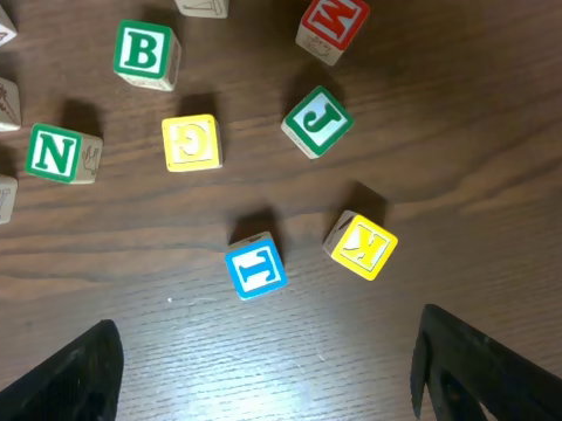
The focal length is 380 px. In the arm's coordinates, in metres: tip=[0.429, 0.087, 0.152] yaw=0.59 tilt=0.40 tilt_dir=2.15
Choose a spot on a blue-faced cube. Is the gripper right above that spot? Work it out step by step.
Blue-faced cube: at (254, 261)
Spot straight below the gripper: (259, 262)
Gap right in the image ≈ -0.003 m
Gap up in the image ≈ 0.001 m
Image right, in the arm's axes = (cos(yaw), sin(yaw)) = (cos(0.59), sin(0.59)) = (0.831, 0.556)
Image up, in the arm's axes = (-sin(yaw), cos(yaw)) = (-0.556, 0.831)
Move = gap right × image right + gap up × image up = -0.003 × (0.831, 0.556) + 0.001 × (-0.556, 0.831) = (-0.003, -0.001) m
Goal = tip + move = (0.429, 0.087) + (-0.003, -0.001) = (0.426, 0.086) m
Distance to move = √((-0.003)² + (-0.001)²) = 0.003 m
Lined up (within 0.02 m)? 0.003 < 0.02, so yes
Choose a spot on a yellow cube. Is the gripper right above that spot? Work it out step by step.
Yellow cube: at (189, 132)
Spot straight below the gripper: (259, 262)
Gap right in the image ≈ -0.041 m
Gap up in the image ≈ 0.074 m
Image right, in the arm's axes = (cos(yaw), sin(yaw)) = (cos(0.59), sin(0.59)) = (0.831, 0.556)
Image up, in the arm's axes = (-sin(yaw), cos(yaw)) = (-0.556, 0.831)
Move = gap right × image right + gap up × image up = -0.041 × (0.831, 0.556) + 0.074 × (-0.556, 0.831) = (-0.075, 0.039) m
Goal = tip + move = (0.429, 0.087) + (-0.075, 0.039) = (0.354, 0.126) m
Distance to move = √((-0.075)² + 0.039²) = 0.085 m
Lined up (within 0.02 m)? 0.085 ≥ 0.02, so no
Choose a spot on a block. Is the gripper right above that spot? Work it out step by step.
Block: at (148, 46)
Spot straight below the gripper: (259, 262)
Gap right in the image ≈ -0.064 m
Gap up in the image ≈ 0.122 m
Image right, in the arm's axes = (cos(yaw), sin(yaw)) = (cos(0.59), sin(0.59)) = (0.831, 0.556)
Image up, in the arm's axes = (-sin(yaw), cos(yaw)) = (-0.556, 0.831)
Move = gap right × image right + gap up × image up = -0.064 × (0.831, 0.556) + 0.122 × (-0.556, 0.831) = (-0.121, 0.066) m
Goal = tip + move = (0.429, 0.087) + (-0.121, 0.066) = (0.308, 0.153) m
Distance to move = √((-0.121)² + 0.066²) = 0.138 m
Lined up (within 0.02 m)? 0.138 ≥ 0.02, so no
